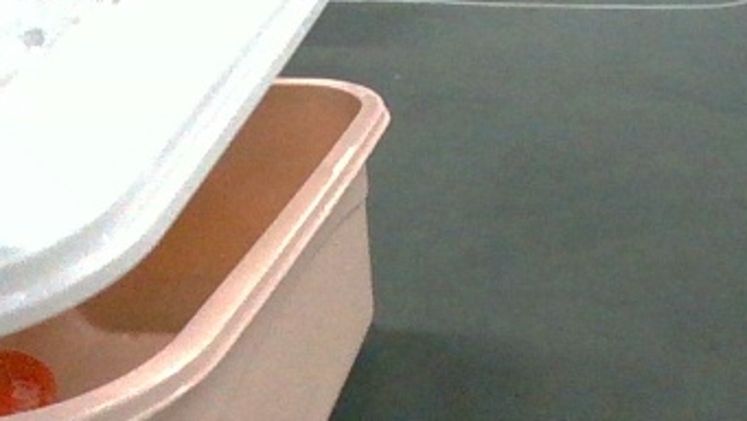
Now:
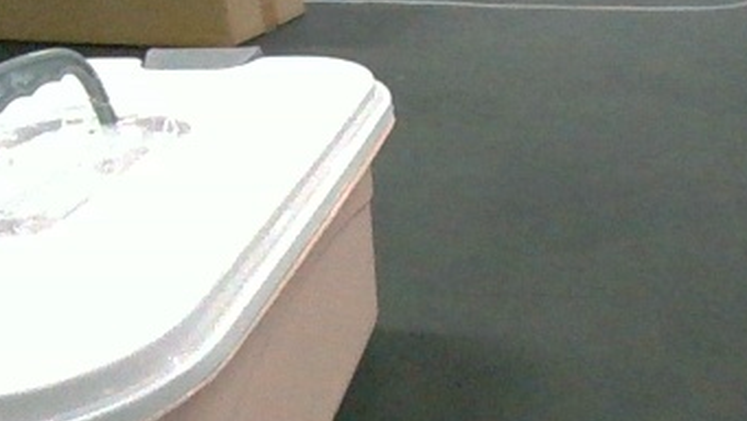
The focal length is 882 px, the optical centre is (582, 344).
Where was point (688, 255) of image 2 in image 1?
[686, 253]
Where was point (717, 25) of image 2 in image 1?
[715, 23]
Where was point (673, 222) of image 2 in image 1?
[670, 220]
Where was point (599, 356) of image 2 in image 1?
[595, 354]
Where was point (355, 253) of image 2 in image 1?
[350, 252]
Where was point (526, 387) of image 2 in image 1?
[523, 385]
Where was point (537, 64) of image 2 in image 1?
[535, 63]
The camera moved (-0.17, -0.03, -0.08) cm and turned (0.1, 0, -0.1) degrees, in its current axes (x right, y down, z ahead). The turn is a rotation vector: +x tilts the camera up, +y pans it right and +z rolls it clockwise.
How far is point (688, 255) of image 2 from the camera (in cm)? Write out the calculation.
Match in image 1: (686, 253)
Lens distortion: small
With the camera's turn undone = (686, 253) rotated by (-0.1, 0, 0.1) degrees = (686, 255)
Disparity in x = 686 − 688 = -2 px, too small to triangulate
Depth by eye ≈ 67.6 cm
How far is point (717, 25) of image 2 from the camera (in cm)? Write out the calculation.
Match in image 1: (715, 23)
Lens distortion: small
With the camera's turn undone = (715, 23) rotated by (-0.1, 0, 0.1) degrees = (715, 25)
Disparity in x = 715 − 717 = -2 px, too small to triangulate
Depth by eye ≈ 138.9 cm
